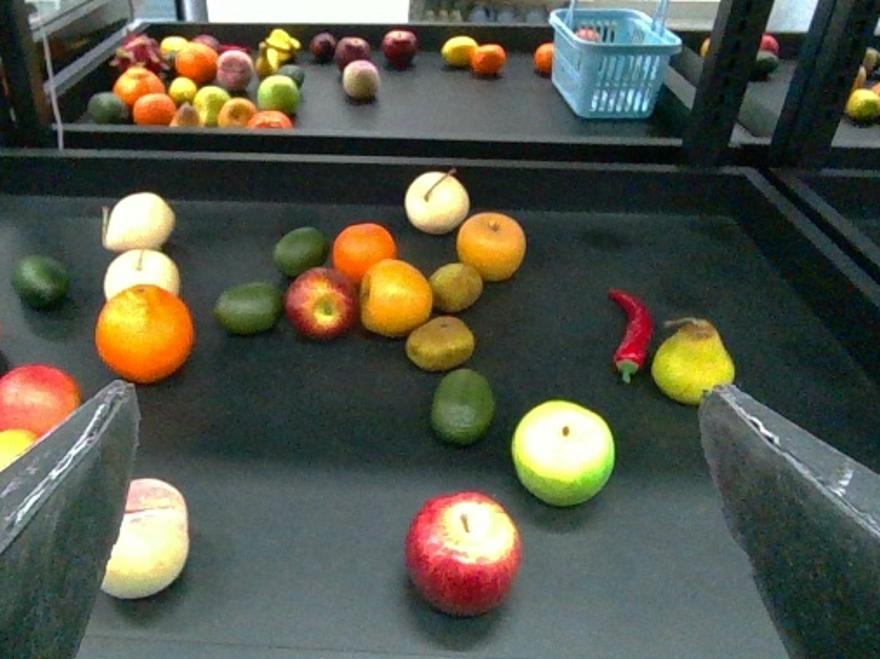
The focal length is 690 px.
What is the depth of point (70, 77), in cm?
151.0
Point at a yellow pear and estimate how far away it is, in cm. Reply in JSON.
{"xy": [691, 359], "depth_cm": 68.1}
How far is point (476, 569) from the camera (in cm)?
47.8
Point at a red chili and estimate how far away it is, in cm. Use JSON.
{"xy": [634, 330], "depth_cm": 76.4}
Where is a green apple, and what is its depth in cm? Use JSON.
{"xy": [564, 451], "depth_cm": 57.2}
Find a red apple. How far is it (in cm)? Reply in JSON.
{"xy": [462, 548], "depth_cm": 48.7}
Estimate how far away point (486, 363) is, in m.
0.75
